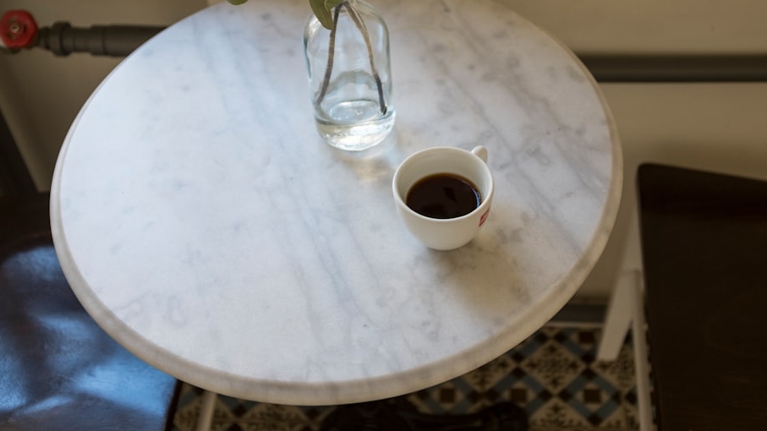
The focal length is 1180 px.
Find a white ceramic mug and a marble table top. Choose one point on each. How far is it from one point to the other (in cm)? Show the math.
White ceramic mug: at (445, 166), depth: about 108.2 cm
Marble table top: at (320, 218), depth: about 109.2 cm
Offset across the image: about 12.5 cm
Depth offset = 109.2 - 108.2 = 1.0 cm
Straight-line distance = sqrt(offset across the image^2 + depth offset^2) = sqrt(12.5^2 + 1.0^2) = 12.5 cm
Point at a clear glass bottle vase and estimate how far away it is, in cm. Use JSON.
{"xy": [350, 76], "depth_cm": 119.9}
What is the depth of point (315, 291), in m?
1.036
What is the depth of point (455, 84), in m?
1.207
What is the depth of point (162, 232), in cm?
107.9
